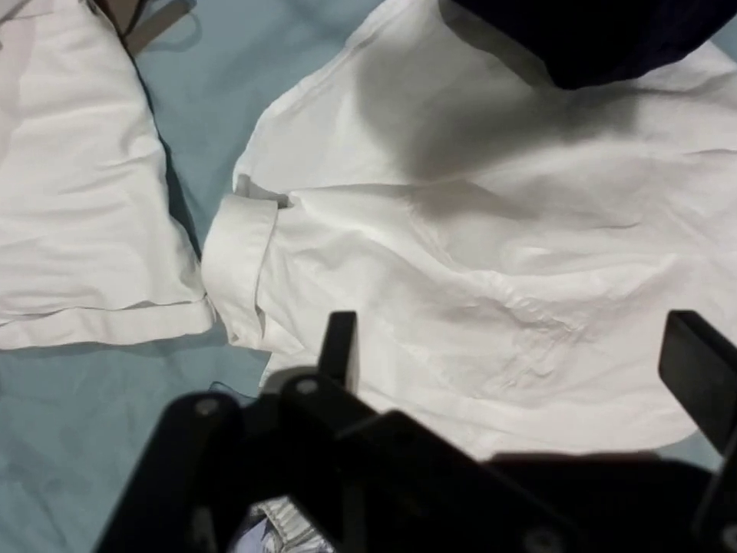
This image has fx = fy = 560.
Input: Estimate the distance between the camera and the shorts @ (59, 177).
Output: 43.7 centimetres
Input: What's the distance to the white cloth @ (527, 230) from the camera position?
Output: 34.2 centimetres
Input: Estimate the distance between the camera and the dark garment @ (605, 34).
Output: 32.1 centimetres
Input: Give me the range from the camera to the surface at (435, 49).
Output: 36.4 centimetres
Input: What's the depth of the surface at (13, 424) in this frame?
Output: 57.9 centimetres
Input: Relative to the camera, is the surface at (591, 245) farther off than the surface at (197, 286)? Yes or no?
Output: no
